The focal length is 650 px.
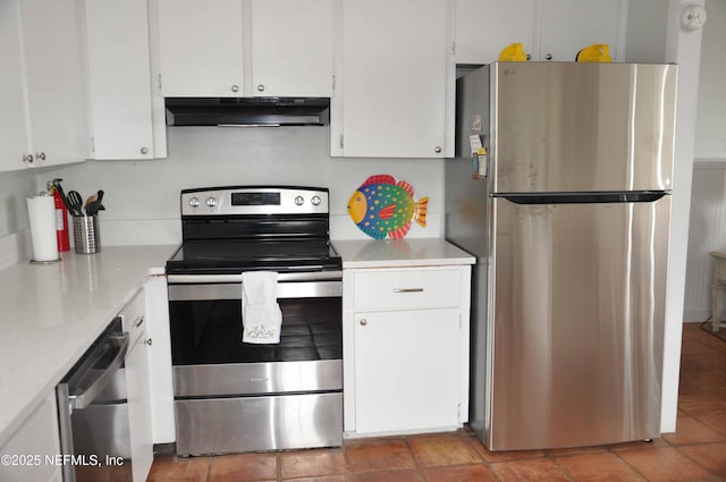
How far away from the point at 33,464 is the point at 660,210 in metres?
2.48

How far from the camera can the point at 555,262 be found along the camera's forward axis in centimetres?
273

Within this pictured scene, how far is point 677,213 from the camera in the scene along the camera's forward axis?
289 centimetres

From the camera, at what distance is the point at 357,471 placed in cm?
276

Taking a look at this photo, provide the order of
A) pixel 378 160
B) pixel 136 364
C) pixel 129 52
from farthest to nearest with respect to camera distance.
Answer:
pixel 378 160, pixel 129 52, pixel 136 364

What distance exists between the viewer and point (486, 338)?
283 cm

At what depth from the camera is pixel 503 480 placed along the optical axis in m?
2.68

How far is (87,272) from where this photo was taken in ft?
8.50

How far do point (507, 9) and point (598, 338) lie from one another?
1.57 meters

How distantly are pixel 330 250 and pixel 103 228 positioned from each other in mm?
1170

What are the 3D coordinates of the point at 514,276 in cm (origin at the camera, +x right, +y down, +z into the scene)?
(64, 15, 274)

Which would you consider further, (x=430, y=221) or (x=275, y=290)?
(x=430, y=221)

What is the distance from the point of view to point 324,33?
2.97 meters

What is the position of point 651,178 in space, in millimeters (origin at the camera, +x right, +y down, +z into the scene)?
(1211, -262, 2736)

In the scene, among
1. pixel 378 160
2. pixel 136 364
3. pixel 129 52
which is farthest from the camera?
pixel 378 160

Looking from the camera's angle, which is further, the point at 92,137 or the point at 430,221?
the point at 430,221

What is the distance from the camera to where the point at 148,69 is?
9.50 feet

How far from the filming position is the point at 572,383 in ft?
9.31

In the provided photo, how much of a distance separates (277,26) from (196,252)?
1.09 m

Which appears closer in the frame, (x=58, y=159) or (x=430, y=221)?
(x=58, y=159)

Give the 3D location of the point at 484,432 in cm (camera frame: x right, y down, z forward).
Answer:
(54, 85, 289)

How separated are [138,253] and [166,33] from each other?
3.30 ft

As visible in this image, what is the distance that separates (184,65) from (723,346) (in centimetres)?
380
